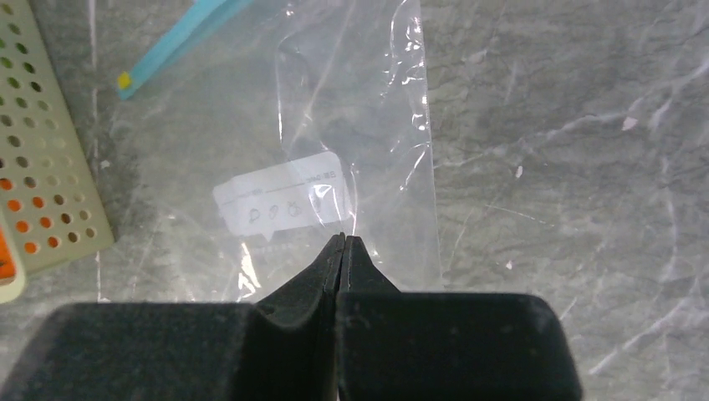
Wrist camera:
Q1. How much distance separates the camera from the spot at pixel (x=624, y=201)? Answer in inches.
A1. 9.6 inches.

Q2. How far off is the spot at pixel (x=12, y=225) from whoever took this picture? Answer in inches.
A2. 9.1 inches.

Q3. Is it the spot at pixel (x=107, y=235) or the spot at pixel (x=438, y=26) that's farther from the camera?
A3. The spot at pixel (x=107, y=235).

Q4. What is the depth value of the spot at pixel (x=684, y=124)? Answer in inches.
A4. 9.1 inches.

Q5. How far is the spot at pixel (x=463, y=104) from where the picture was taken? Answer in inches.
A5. 9.9 inches.

